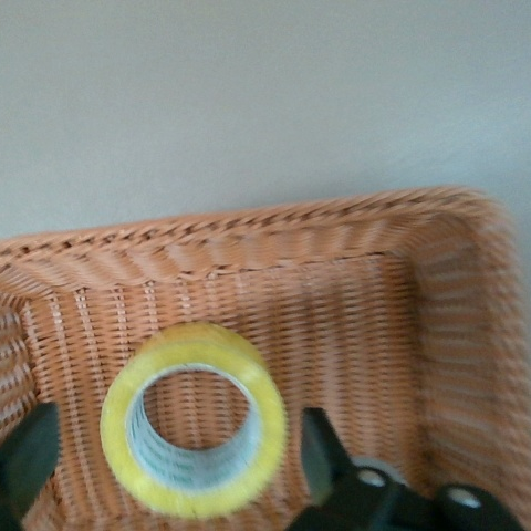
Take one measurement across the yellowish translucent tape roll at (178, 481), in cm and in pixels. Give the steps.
True size ≈ 11.2 cm
Opposite edges: (126, 366), (268, 482)
Apparent size = sqrt((268 - 126)^2 + (482 - 366)^2) = 183 px
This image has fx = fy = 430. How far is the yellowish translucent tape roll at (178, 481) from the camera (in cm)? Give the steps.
Distance from the camera = focal length * true size / apparent size = 430 * 11.2 / 183 = 26.3 cm
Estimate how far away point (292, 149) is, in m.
0.299
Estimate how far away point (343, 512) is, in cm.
8.9
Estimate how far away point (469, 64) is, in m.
0.292
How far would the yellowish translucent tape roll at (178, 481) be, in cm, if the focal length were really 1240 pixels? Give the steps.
Distance from the camera = focal length * true size / apparent size = 1240 * 11.2 / 183 = 75.9 cm
